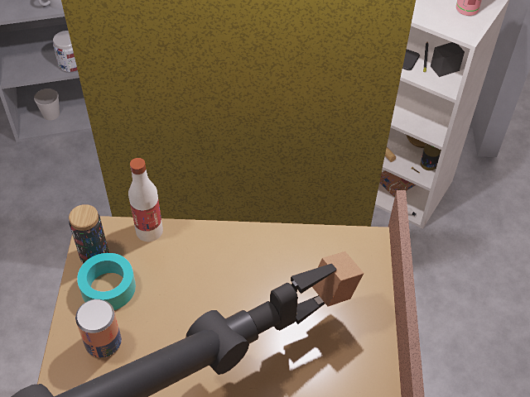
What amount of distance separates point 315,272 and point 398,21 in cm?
56.5

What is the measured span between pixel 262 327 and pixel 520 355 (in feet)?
3.882

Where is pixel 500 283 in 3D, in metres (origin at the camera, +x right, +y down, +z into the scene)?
(0.743, 0.268, 2.482)

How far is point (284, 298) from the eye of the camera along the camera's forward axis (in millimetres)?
1441

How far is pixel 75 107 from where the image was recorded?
2919mm

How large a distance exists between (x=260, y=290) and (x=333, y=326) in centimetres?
17.2

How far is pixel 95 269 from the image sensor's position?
1.658 metres

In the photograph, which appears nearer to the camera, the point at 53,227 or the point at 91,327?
the point at 91,327

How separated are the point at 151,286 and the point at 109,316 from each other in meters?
0.182

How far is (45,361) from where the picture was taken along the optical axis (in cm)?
156.0

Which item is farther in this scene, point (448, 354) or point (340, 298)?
point (448, 354)

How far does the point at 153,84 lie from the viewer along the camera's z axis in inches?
71.34

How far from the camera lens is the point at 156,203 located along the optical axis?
166.0 cm

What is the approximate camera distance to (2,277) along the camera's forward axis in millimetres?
2473

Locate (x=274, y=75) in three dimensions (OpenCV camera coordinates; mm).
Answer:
(21, -277, 1775)

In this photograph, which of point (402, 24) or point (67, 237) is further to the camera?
point (67, 237)

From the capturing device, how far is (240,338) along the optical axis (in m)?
1.408
